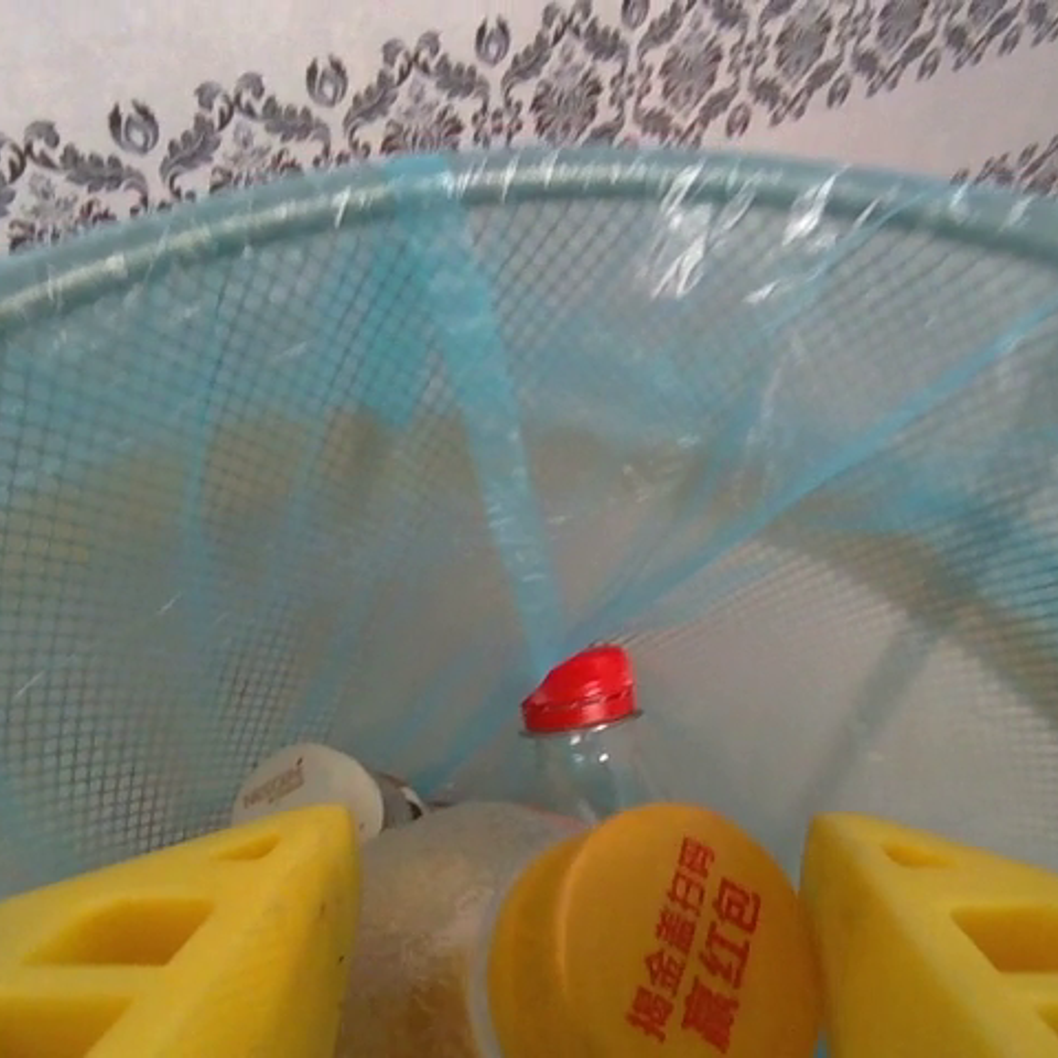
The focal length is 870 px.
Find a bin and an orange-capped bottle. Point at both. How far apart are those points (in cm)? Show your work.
Bin: at (876, 441), depth ≈ 16.7 cm
Orange-capped bottle: at (644, 937), depth ≈ 7.5 cm
Difference in the image plane ≈ 7.5 cm
Depth difference = 16.7 - 7.5 = 9.2 cm
Total distance = sqrt(difference in the image plane^2 + depth difference^2) = sqrt(7.5^2 + 9.2^2) = 11.9 cm
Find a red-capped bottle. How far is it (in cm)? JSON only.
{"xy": [583, 706], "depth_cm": 21.3}
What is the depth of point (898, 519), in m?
0.179
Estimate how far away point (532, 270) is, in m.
0.148
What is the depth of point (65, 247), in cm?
12.3
